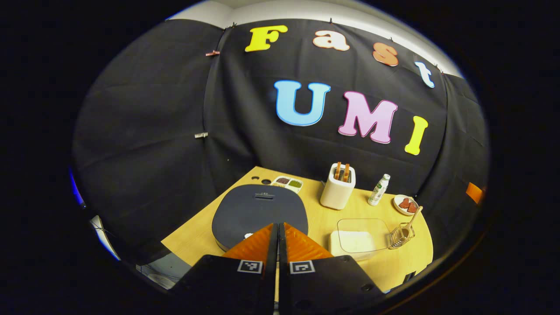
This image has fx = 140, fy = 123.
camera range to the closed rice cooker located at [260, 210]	13.5 in
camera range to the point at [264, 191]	16.5 in
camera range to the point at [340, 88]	26.2 in
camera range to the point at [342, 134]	30.6 in
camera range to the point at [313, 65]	25.4 in
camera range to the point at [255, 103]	32.6 in
